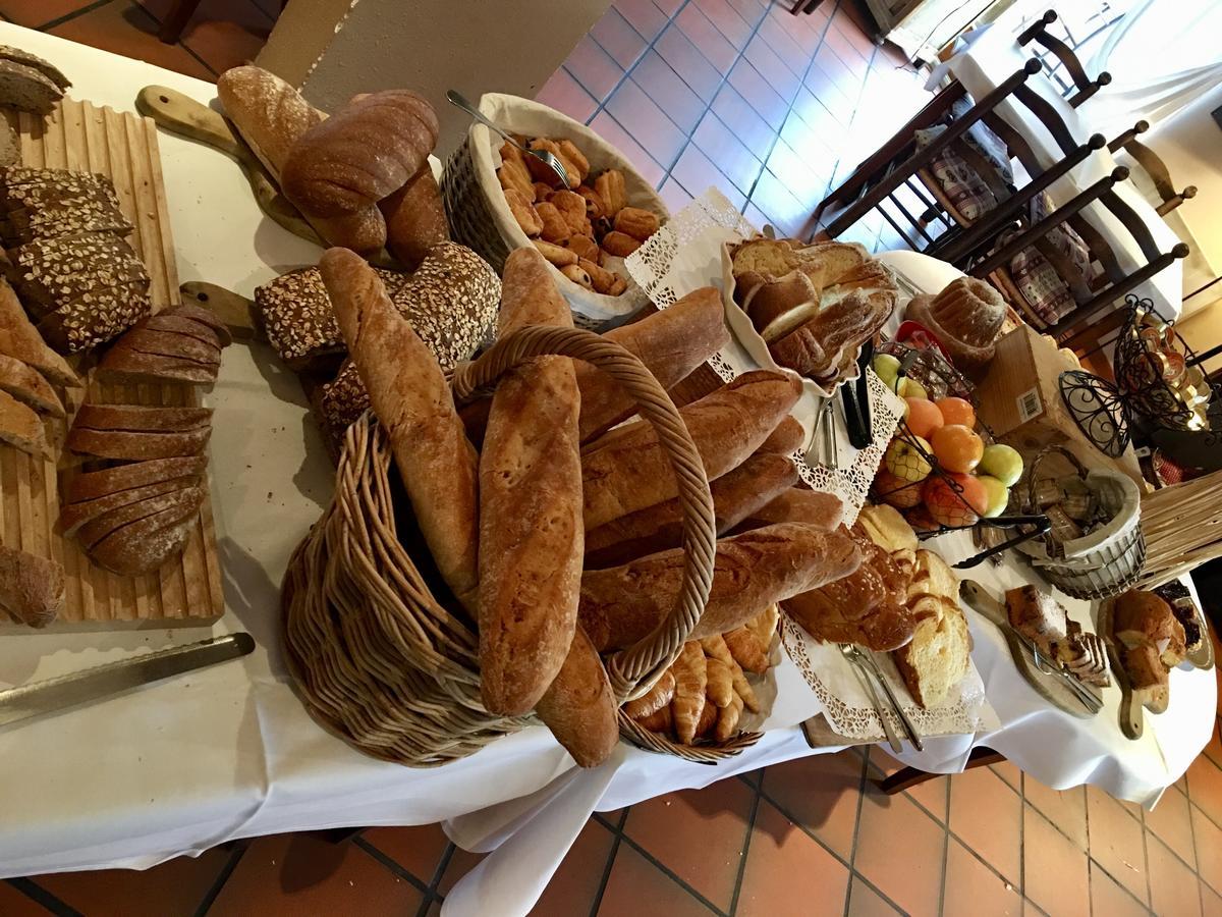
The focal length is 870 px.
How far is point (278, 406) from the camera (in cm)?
91.3
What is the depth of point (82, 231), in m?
0.776
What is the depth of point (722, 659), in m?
1.018
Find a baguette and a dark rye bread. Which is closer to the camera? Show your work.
Baguette: at (526, 505), depth ≈ 64.4 cm
Dark rye bread: at (136, 442), depth ≈ 73.0 cm
Depths: 64.4 < 73.0
Closer to the camera: baguette
